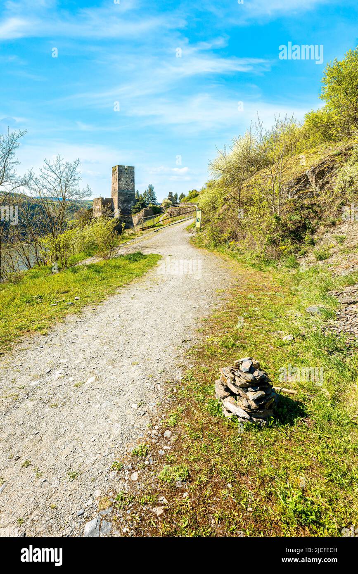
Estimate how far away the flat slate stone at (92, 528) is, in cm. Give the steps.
Opposite edges: (94, 518), (94, 536)
Real size ≈ 18.1 cm
Size in pixels = 536 - 518 = 18 px
Focal length ≈ 250 px
Distance from the camera = focal length · real size / size in pixels = 250 · 18.1 / 18 = 251.4 cm
